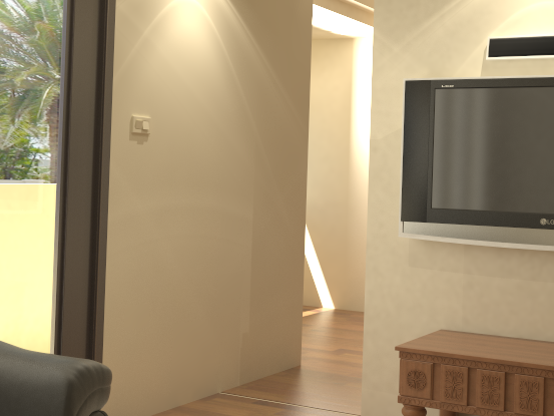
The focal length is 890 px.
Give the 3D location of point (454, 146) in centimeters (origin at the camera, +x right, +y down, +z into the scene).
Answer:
(82, -28, 406)

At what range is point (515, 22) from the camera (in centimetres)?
401

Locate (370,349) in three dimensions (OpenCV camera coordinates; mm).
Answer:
(465, 702, 4437)

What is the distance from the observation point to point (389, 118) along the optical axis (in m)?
4.36

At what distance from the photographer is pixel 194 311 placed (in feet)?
15.7

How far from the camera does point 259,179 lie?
524 cm

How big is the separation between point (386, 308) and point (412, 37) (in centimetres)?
134

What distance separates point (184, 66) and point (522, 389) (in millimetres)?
2320

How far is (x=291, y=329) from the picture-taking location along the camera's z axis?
5.62m

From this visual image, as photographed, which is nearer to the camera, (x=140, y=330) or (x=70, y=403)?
(x=70, y=403)

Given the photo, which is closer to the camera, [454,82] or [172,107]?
[454,82]

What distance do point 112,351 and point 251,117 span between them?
5.25 ft

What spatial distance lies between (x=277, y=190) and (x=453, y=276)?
1.53 meters

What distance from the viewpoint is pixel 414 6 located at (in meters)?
4.28

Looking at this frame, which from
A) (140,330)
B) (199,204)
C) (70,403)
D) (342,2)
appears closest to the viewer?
(70,403)

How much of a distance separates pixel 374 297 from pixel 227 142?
1222 millimetres

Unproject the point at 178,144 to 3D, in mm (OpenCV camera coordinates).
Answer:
(-497, -324, 4583)

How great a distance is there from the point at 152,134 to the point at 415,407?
1.81 meters

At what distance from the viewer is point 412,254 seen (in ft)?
14.1

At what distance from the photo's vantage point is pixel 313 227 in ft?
27.3

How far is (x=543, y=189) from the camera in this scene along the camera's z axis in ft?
12.6

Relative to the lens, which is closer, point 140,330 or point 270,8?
point 140,330

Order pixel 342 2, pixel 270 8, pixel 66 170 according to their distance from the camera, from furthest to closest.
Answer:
pixel 342 2
pixel 270 8
pixel 66 170
